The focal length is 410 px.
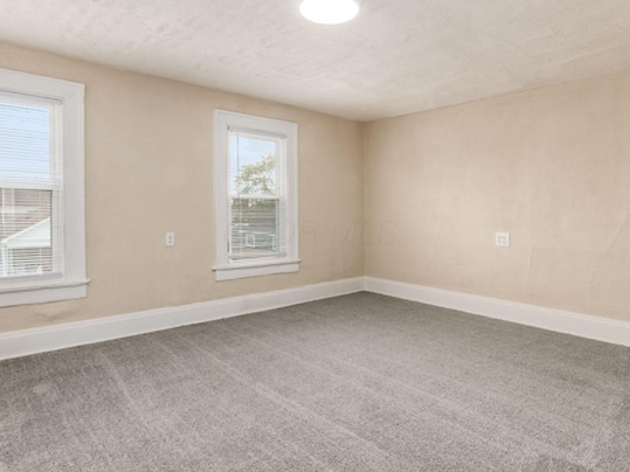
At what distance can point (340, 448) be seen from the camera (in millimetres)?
1957

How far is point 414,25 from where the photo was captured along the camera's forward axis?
104 inches

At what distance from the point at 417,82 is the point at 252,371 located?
2.90 m

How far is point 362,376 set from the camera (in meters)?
2.80

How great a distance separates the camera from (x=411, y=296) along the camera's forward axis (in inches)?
201

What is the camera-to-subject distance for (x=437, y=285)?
4.87 meters

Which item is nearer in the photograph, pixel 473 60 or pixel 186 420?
pixel 186 420

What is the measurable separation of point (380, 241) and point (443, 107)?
6.04 feet

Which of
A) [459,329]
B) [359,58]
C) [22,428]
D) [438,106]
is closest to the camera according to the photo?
[22,428]

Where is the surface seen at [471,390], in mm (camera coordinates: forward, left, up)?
(2589, -981, -968)

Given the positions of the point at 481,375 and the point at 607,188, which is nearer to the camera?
the point at 481,375

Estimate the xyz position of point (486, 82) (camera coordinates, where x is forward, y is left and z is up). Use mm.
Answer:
(3797, -1591, 1424)

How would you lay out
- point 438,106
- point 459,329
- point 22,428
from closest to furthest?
point 22,428 < point 459,329 < point 438,106

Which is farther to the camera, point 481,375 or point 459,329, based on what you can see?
point 459,329

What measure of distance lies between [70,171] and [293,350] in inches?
91.2

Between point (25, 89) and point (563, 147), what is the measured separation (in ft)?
15.0

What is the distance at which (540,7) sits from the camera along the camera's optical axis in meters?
2.38

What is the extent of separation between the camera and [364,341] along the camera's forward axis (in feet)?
11.7

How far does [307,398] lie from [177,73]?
2.93 m

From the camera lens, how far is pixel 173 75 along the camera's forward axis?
3689 mm

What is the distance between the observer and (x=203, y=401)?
7.90ft

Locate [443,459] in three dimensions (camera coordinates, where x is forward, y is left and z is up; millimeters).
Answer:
(1878, -580, -1013)

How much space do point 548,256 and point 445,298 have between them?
120cm
